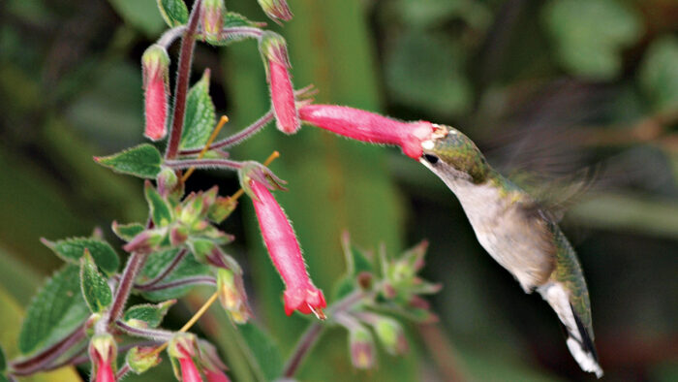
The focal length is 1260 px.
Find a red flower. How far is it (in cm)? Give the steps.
Location: (286, 254)
Edge pixels: (253, 179), (321, 318)
Apparent span = sqrt((321 - 253)^2 + (318 - 179)^2) = 155 px
Physical span: about 3.3 cm
Depth = focal length * physical span / apparent span = 1260 * 3.3 / 155 = 26.8 cm
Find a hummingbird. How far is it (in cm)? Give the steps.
Location: (516, 236)
Edge pixels: (435, 125), (601, 375)
Apparent span = sqrt((601 - 435)^2 + (375 - 125)^2) = 300 px
Physical span: about 7.7 cm
Depth = focal length * physical span / apparent span = 1260 * 7.7 / 300 = 32.3 cm
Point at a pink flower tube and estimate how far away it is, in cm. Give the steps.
Location: (369, 127)
Edge pixels: (299, 111), (428, 138)
Apparent span = sqrt((428 - 299)^2 + (138 - 111)^2) = 132 px
Physical span: about 3.0 cm
Depth = focal length * physical span / apparent span = 1260 * 3.0 / 132 = 28.6 cm
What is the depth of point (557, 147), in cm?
32.3
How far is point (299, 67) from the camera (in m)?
0.402
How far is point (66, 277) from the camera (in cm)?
31.4
